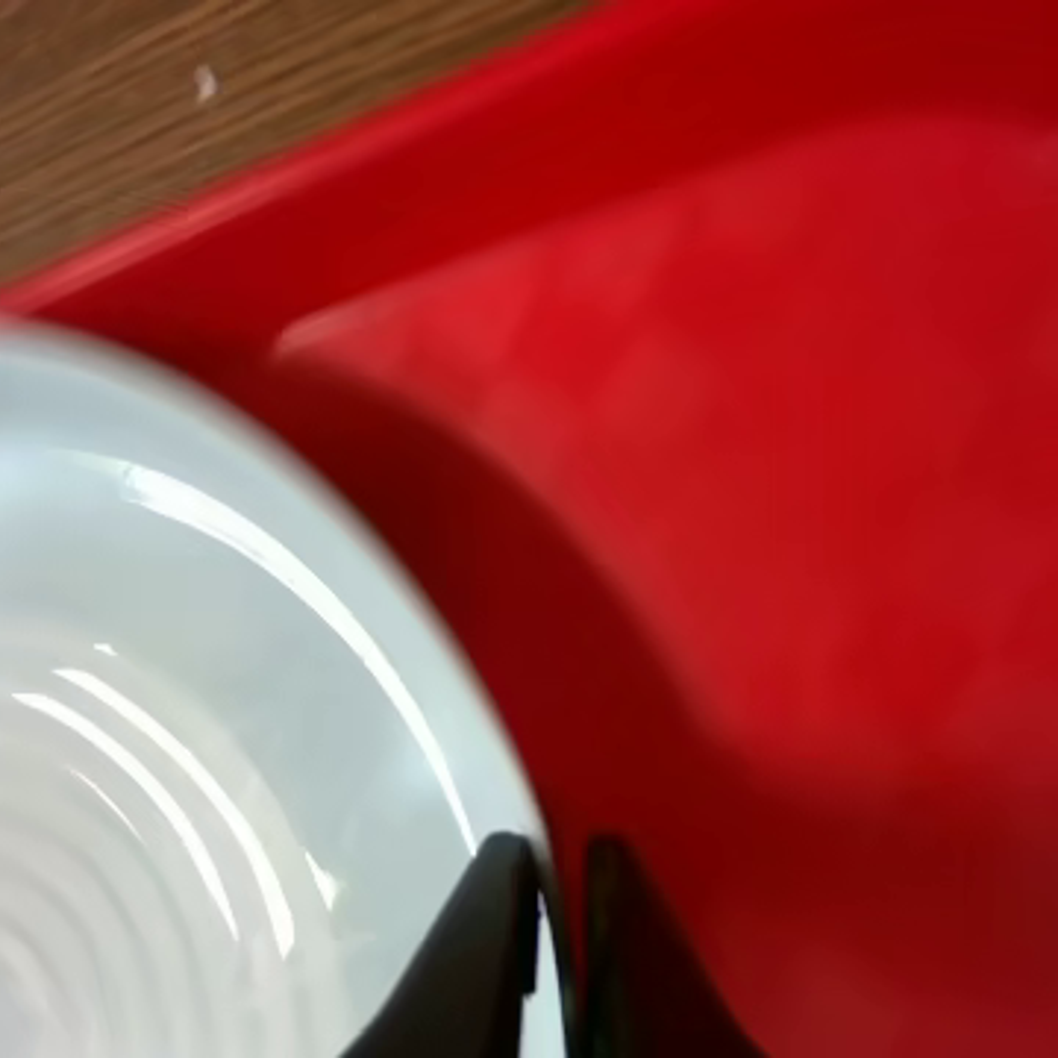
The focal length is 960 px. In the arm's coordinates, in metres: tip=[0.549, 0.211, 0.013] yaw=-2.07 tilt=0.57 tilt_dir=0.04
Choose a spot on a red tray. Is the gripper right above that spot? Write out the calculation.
Red tray: at (874, 354)
Spot straight below the gripper: (612, 821)
Error right in the image ~ 0.031 m
Error up in the image ~ 0.056 m
Image right, in the arm's axes = (cos(yaw), sin(yaw)) = (cos(-2.07), sin(-2.07)) = (-0.479, -0.878)
Image up, in the arm's axes = (-sin(yaw), cos(yaw)) = (0.878, -0.479)
Move = error right * image right + error up * image up = 0.031 * (-0.479, -0.878) + 0.056 * (0.878, -0.479) = (0.034, -0.054) m
Target = tip + move = (0.549, 0.211) + (0.034, -0.054) = (0.583, 0.157) m
Distance to move = sqrt(0.034**2 + (-0.054)**2) = 0.064 m
Lined up (within 0.02 m)? 0.064 >= 0.02, so no
